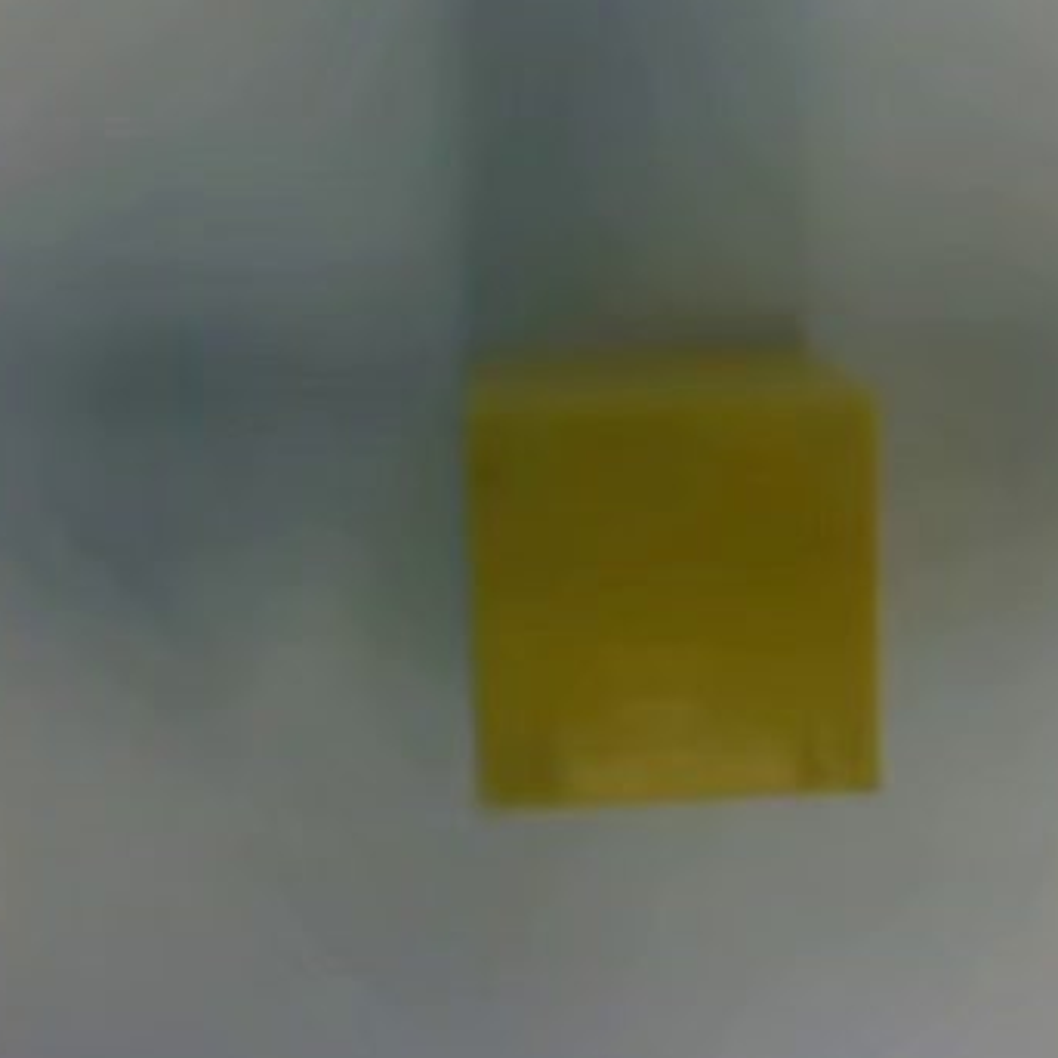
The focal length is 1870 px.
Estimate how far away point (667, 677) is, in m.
0.179
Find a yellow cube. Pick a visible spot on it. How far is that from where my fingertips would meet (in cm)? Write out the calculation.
Where the fingertips would meet: at (666, 930), depth ≈ 12.4 cm
Yellow cube: at (670, 510), depth ≈ 17.6 cm
Ahead = object depth - fingertip depth = 17.6 - 12.4 = 5.2 cm
Right of the fingertips ≈ 0.2 cm
Down from the fingertips ≈ -2.7 cm
Straight-line distance = sqrt(ahead^2 + right^2 + down^2) = sqrt(5.2^2 + 0.2^2 + (-2.7)^2) = 5.9 cm
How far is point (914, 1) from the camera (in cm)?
20.6
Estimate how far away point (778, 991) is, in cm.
22.6
